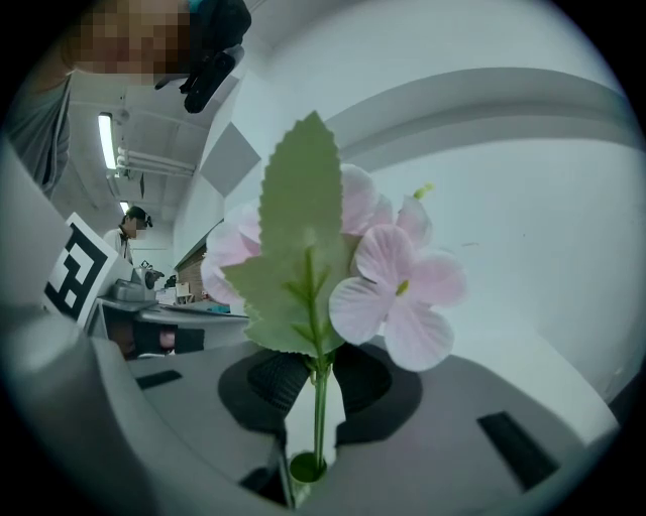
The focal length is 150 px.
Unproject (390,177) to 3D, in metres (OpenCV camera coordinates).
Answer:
(0.191, -0.236, 0.398)

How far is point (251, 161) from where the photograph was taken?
0.51m

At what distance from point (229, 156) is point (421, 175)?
0.70 metres

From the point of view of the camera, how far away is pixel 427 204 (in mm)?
351

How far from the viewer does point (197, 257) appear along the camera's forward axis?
5.013ft

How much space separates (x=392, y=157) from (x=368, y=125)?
0.391 feet

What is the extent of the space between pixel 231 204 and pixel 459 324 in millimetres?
952

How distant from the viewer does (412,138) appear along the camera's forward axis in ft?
1.13

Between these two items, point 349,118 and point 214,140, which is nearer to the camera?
point 349,118

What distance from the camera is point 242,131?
1.409 ft

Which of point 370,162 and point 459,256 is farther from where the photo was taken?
point 370,162

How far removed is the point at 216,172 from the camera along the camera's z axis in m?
0.57

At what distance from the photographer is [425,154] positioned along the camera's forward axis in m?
0.33

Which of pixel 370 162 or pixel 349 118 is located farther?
pixel 370 162

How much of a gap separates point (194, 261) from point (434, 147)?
241.4 centimetres

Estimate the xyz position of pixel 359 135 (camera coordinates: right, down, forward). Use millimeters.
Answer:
(109, -387, 399)

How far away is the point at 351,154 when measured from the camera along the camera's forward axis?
45.4 centimetres

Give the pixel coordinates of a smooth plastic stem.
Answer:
[321,413]
